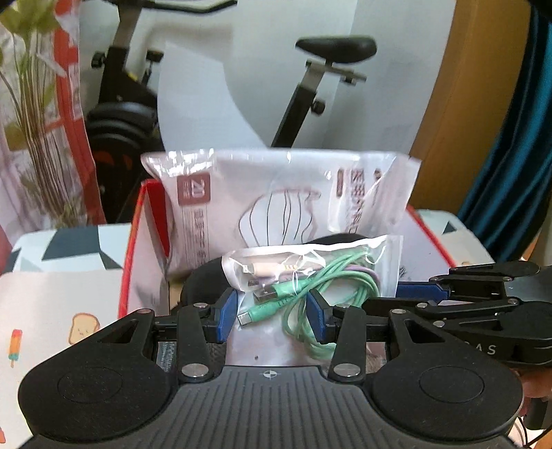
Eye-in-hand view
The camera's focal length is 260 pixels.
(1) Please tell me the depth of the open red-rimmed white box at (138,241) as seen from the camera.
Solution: About 193 mm.
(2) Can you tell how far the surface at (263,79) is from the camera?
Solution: About 886 mm.
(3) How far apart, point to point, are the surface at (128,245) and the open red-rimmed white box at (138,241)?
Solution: About 16 mm.
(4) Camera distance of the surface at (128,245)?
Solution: About 177 mm.
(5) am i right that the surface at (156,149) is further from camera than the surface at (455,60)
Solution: Yes.
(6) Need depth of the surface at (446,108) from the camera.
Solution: About 469 mm.
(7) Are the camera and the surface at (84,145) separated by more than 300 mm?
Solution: Yes.
